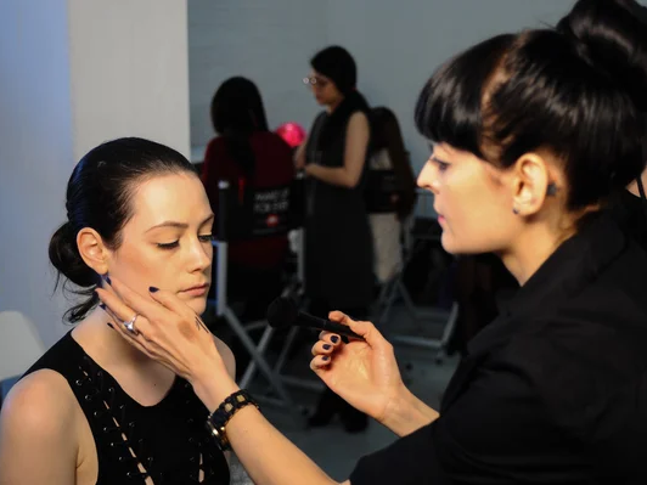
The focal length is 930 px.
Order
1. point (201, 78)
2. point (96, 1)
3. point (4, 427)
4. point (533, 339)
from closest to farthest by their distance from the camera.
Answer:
point (533, 339) → point (4, 427) → point (96, 1) → point (201, 78)

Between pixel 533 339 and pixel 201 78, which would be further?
pixel 201 78

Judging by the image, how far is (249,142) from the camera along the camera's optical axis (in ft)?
10.4

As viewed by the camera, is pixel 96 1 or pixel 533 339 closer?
pixel 533 339

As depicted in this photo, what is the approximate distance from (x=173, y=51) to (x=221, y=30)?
106 inches

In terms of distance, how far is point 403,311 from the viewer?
15.9 ft

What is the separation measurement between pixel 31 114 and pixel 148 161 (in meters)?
0.73

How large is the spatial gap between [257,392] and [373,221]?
80 cm

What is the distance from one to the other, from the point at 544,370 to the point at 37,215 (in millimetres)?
1476

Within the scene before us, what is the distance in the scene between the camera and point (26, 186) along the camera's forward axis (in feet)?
6.70

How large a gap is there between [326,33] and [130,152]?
432 centimetres

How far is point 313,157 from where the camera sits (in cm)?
334

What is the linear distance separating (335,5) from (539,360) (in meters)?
4.96

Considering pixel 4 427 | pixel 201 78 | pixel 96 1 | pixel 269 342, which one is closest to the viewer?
pixel 4 427

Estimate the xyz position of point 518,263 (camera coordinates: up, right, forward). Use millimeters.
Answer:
(-21, 199, 948)

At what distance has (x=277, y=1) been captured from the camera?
508cm

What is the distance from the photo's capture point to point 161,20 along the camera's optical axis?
203cm

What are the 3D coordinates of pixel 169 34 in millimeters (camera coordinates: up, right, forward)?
(456, -337, 2053)

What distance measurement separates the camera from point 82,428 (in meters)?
1.30

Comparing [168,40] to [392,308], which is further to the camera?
[392,308]

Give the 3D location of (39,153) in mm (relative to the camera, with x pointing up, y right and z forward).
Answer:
(189, -603, 1993)

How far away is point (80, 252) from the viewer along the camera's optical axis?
1381 mm

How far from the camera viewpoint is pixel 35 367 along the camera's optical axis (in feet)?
4.34
